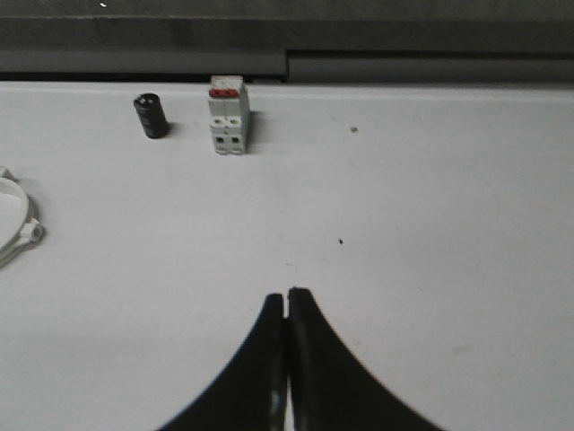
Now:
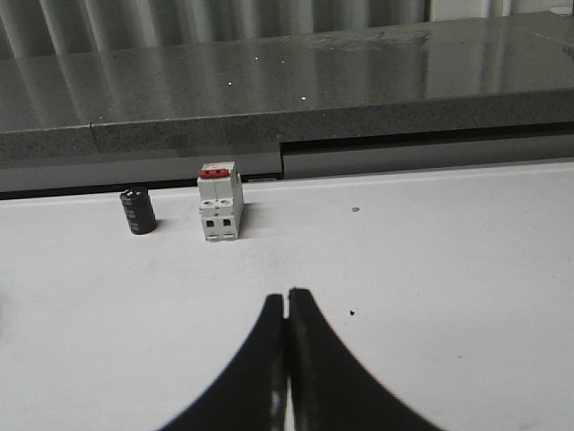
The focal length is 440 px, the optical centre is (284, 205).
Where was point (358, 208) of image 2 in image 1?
[356, 128]
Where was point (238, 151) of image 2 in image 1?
[244, 50]
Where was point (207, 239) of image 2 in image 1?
[217, 152]
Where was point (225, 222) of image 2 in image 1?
[233, 139]
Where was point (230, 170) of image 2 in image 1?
[238, 89]
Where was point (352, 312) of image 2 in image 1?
[340, 241]
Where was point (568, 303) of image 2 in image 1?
[514, 244]
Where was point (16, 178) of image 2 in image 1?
[21, 60]
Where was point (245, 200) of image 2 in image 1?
[251, 108]
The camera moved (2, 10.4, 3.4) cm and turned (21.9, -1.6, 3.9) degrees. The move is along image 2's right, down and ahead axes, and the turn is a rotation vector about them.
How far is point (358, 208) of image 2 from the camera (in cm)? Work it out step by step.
In image 1: (356, 128)
Lens distortion: small
With the camera's turn undone = (356, 128) rotated by (-21.9, 1.6, -3.9) degrees = (370, 293)
Disparity in y = 293 − 208 = 85 px
Pixels from centre = 293 − 205 = 88 px
Depth = (focal length × move down − pixels from centre × move ahead) ÷ disparity = (440 × 10.4 − 88 × 3.4) ÷ 85 = (4576 − 299.2) ÷ 85 = 4276.8 ÷ 85 = 50.3 cm
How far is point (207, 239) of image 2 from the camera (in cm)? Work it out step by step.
In image 1: (217, 152)
Lens distortion: small
With the camera's turn undone = (217, 152) rotated by (-21.9, 1.6, -3.9) degrees = (230, 327)
Disparity in y = 327 − 239 = 88 px
Pixels from centre = 327 − 205 = 122 px
Depth = (focal length × move down − pixels from centre × move ahead) ÷ disparity = (440 × 10.4 − 122 × 3.4) ÷ 88 = (4576 − 414.8) ÷ 88 = 4161.2 ÷ 88 = 47.3 cm
